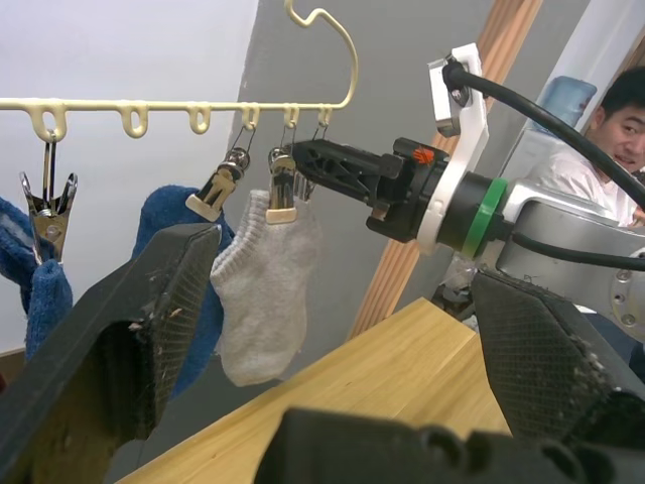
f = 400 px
Operator: Does the surface at (x=462, y=415) sit beyond the 30 inches mark from the camera?
1) No
2) Yes
Robot: 1)
Operator: Does the surface at (x=296, y=214) sit beyond the 25 inches mark from the camera?
1) Yes
2) No
Robot: 2)
Operator: Does the surface at (x=61, y=101) sit beyond the 10 inches mark from the camera?
1) No
2) Yes
Robot: 1)
Operator: Does the surface at (x=227, y=250) sit beyond the 20 inches mark from the camera?
1) No
2) Yes
Robot: 1)
Operator: Does the surface at (x=479, y=404) sit beyond the 10 inches mark from the camera?
1) Yes
2) No
Robot: 1)
